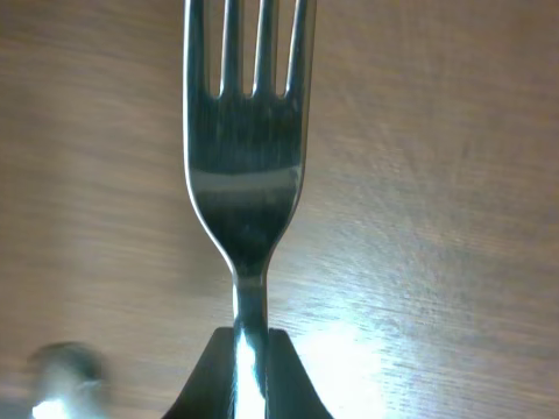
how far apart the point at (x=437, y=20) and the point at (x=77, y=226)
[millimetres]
165 mm
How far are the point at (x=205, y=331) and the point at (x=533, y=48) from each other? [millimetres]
175 mm
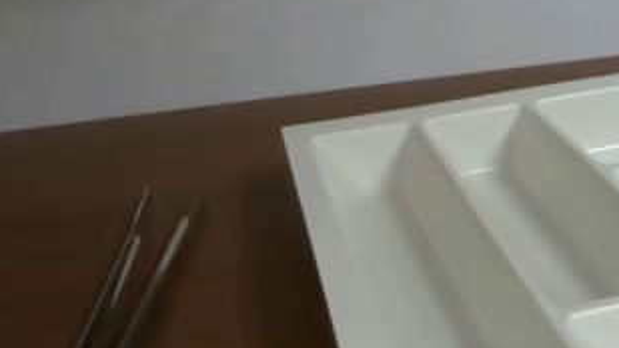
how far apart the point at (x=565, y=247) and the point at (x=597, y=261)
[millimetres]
23 mm
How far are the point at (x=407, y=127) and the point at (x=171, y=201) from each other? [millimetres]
184 mm
